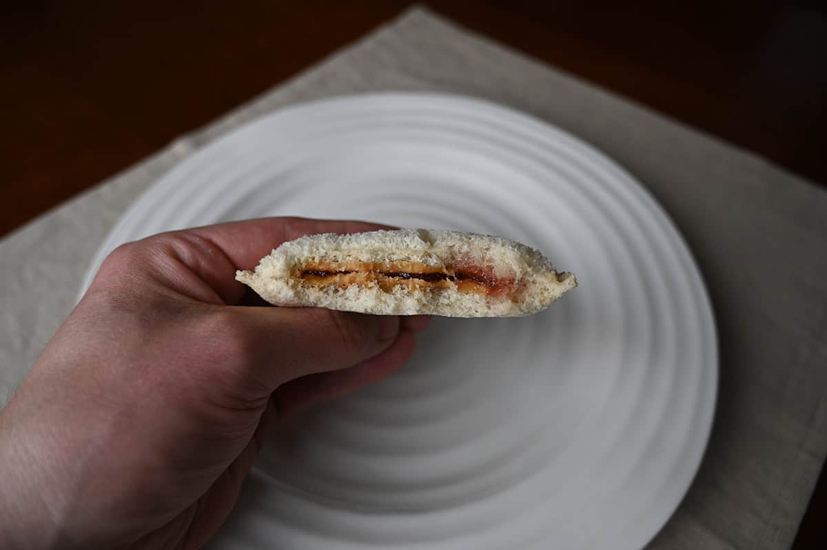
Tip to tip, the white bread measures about 9 centimeters.
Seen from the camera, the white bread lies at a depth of 20 centimeters.
